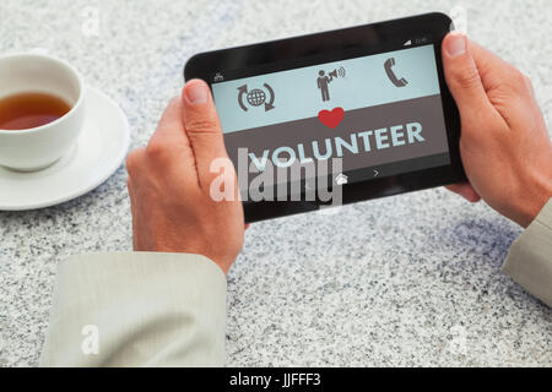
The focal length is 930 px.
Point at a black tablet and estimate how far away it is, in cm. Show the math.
Pixel: (336, 114)
Edge pixels: (223, 126), (454, 104)
Apparent size = sqrt((454 - 223)^2 + (126 - 104)^2) = 232 px
Actual size: about 17.0 cm
Depth = focal length * actual size / apparent size = 930 * 17.0 / 232 = 68.1 cm
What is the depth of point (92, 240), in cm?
70.8
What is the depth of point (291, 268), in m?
0.699
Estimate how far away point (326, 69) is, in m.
0.675
